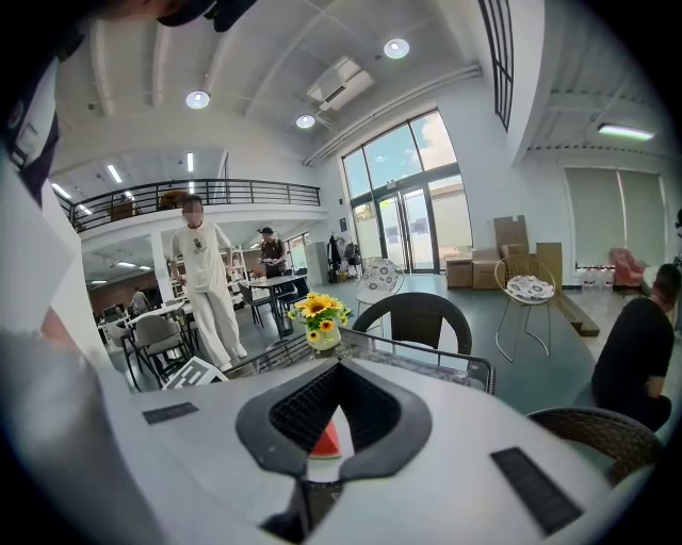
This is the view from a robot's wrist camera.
What's the camera depth reading for the spot at (302, 237)? Reply in plain English. 6.86m, roughly.
Can you tell how far the spot at (213, 208) is from the camera? Reply in plain English. 3.12m from the camera.
Could you estimate how far the spot at (460, 259) is from the camera? Reply in plain English. Maybe 2.40m.
I'm trying to figure out if the spot at (293, 232) or the spot at (213, 191) is closer to the camera. Which? Reply in plain English. The spot at (213, 191) is closest.
What's the range from the camera to the spot at (203, 180)? Reply in plain English. Maybe 2.99m.
